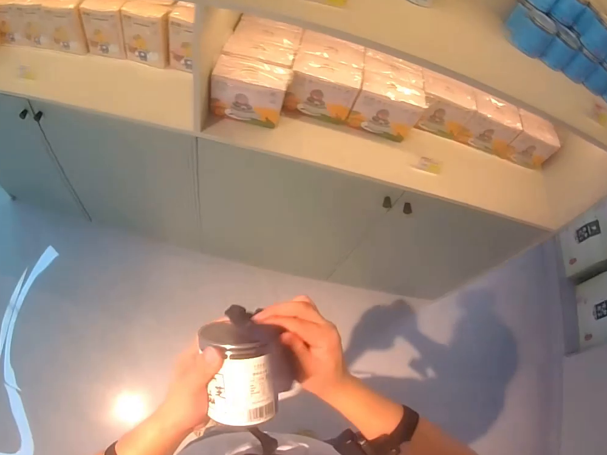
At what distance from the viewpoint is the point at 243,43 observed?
0.796 meters

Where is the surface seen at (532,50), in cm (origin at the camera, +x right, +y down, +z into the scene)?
(53.3, -40.0, 67.8)

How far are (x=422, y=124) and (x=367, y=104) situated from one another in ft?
0.687

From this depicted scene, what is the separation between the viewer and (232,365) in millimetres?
349

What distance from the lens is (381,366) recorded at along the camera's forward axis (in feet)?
5.022

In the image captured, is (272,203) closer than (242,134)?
No

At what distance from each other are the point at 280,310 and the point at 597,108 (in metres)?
0.883

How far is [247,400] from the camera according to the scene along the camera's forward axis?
352 millimetres

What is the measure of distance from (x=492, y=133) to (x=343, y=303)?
106.8 centimetres

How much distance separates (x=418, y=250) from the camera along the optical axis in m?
2.362

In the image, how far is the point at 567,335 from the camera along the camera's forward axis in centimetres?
171.4

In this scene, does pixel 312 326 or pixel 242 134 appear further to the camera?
pixel 242 134

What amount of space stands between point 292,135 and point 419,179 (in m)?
0.344

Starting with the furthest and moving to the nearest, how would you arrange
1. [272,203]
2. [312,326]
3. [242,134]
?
[272,203] > [242,134] > [312,326]

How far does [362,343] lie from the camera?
5.288 ft

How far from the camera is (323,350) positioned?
39.1cm

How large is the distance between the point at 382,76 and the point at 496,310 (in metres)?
1.636

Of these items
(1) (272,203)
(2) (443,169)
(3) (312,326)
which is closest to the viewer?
(3) (312,326)

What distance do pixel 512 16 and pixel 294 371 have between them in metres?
0.904

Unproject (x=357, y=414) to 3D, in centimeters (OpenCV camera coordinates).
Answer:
(6.2, 22.4, 40.4)

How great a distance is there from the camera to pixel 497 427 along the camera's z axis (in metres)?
1.479

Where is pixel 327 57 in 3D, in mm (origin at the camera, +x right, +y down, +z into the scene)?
(57, -410, 840)
